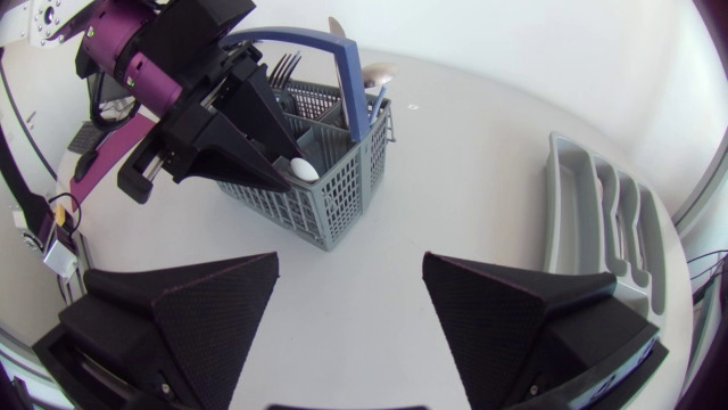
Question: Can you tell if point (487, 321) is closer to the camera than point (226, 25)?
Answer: yes

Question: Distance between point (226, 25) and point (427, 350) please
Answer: 304 mm

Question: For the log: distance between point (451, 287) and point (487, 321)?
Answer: 24 mm

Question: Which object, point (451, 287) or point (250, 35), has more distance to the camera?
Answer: point (250, 35)

